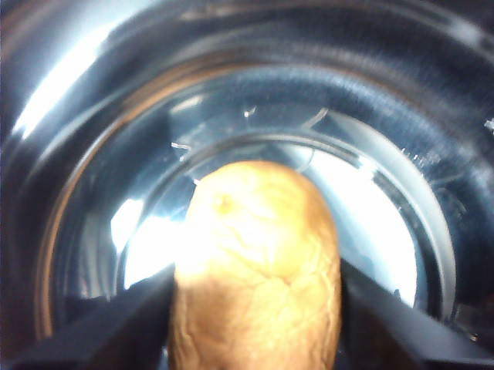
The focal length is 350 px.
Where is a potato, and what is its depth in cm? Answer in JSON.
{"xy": [258, 297], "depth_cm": 8.5}
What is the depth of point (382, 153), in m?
0.150
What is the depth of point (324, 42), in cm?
11.7
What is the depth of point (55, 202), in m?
0.135
